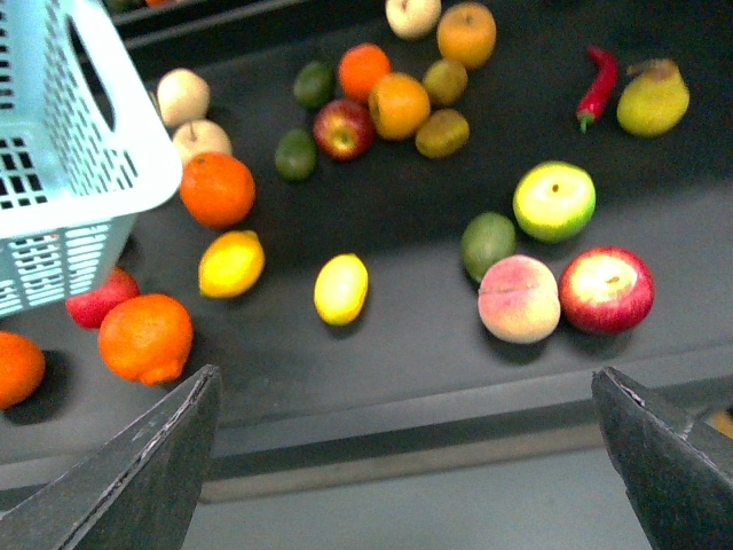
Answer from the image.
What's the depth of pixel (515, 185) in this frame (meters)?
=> Roughly 0.56m from the viewpoint.
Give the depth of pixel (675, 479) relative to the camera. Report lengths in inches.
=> Roughly 3in from the viewpoint.
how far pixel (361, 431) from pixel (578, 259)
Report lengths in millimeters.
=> They're about 261mm apart.
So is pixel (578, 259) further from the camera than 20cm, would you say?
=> Yes
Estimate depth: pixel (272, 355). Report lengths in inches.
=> Somewhere near 20in.
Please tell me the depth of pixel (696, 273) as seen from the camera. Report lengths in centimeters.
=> About 46cm.
